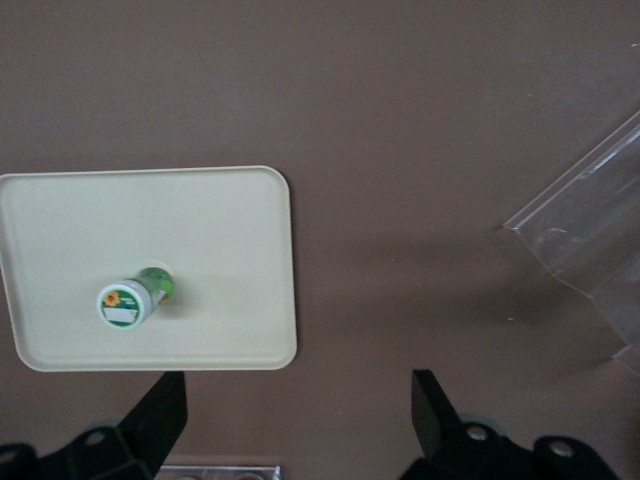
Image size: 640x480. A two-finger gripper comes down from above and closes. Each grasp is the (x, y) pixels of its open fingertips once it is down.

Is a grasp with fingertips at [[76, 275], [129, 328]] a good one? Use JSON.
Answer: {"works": false, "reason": "slips"}

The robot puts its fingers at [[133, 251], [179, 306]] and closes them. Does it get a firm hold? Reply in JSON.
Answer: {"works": false, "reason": "slips"}

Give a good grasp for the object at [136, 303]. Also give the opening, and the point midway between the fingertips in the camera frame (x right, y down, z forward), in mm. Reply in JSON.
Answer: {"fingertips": [[113, 273], [152, 325]], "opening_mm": 75, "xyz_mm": [-223, 69, 447]}

